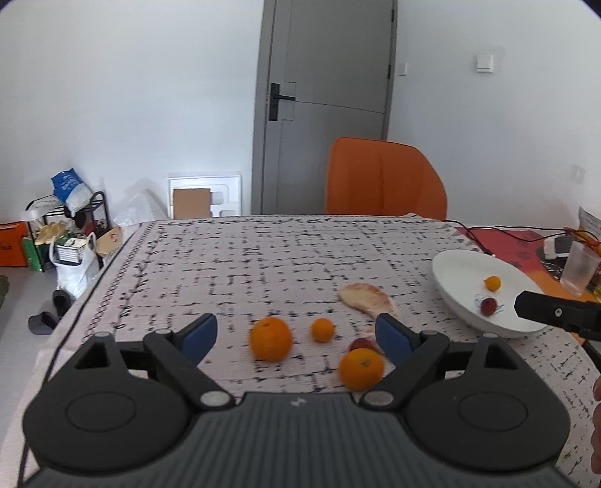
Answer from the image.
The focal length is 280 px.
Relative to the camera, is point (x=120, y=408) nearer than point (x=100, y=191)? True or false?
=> True
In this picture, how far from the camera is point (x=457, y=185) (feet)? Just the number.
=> 3.8
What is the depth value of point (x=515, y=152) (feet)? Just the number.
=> 2.6
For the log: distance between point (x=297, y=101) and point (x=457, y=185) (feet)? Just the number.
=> 3.4
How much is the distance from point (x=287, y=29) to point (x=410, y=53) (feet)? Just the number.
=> 2.5
